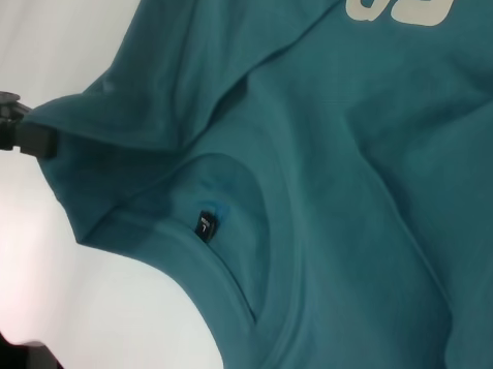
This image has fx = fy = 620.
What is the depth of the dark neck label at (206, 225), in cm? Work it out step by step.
True size ≈ 1.7 cm
Edges: (202, 240), (211, 212)
Size in pixels = √((211 - 202)² + (240 - 212)²) = 29 px
Depth = focal length · true size / size in pixels = 620 · 1.7 / 29 = 36.3 cm
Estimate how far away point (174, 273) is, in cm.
37.2
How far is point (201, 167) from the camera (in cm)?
38.5
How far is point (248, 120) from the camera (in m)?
0.368
